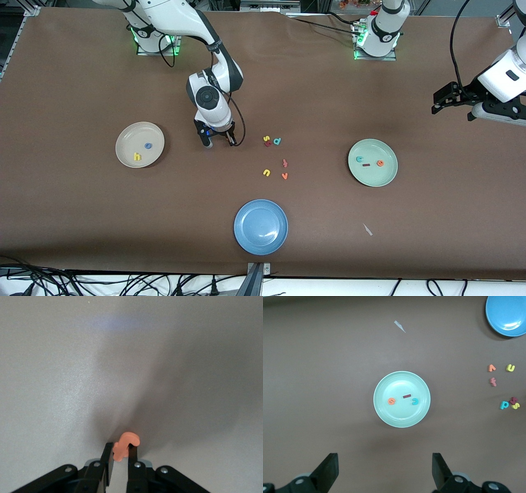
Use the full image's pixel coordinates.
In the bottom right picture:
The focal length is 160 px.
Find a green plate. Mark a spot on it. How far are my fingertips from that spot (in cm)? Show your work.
Where the fingertips would meet: pixel (385, 456), depth ~ 16.4 cm
Green plate: pixel (401, 420), depth ~ 57.4 cm
Forward = object depth - fingertip depth = 57.4 - 16.4 = 41.0 cm
Right of the fingertips ~ 3.3 cm
Down from the fingertips ~ 2.5 cm
Distance = sqrt(forward**2 + right**2 + down**2) = sqrt(41.0**2 + 3.3**2 + 2.5**2) = 41.2 cm
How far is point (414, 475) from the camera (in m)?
0.599
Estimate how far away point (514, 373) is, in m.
0.588
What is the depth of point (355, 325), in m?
0.552
